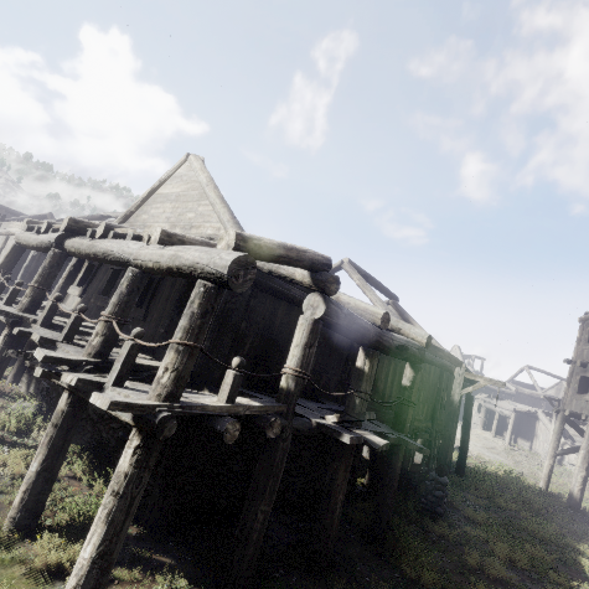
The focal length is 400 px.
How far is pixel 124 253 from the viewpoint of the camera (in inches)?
309

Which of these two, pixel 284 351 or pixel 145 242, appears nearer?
pixel 145 242

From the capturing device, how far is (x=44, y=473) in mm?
6676

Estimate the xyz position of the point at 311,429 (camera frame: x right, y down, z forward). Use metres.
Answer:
(0.32, 2.44, 7.36)

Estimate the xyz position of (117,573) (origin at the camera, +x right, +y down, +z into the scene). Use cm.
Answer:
(-271, 425, 635)

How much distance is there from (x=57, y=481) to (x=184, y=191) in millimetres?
8174

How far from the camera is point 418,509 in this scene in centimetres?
1292

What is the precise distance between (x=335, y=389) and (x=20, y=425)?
27.6 ft

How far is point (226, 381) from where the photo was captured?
6.26 m

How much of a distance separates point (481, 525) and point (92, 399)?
13.7m

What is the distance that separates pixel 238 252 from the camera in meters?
5.94

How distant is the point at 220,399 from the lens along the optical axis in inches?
243

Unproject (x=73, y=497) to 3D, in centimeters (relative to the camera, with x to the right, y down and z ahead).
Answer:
(-398, 365, 743)

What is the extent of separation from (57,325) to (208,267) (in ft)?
17.9

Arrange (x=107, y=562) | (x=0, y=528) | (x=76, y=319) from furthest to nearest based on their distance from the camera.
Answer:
1. (x=76, y=319)
2. (x=0, y=528)
3. (x=107, y=562)

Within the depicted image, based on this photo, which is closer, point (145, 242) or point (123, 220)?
point (145, 242)

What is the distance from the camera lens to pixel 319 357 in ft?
36.1

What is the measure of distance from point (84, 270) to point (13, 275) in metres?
7.33

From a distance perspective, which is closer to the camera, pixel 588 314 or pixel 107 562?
pixel 107 562

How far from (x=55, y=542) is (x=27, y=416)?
20.8 ft

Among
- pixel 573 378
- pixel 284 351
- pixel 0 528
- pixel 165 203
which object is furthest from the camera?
pixel 573 378

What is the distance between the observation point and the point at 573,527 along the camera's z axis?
651 inches

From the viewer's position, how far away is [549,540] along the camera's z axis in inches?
547
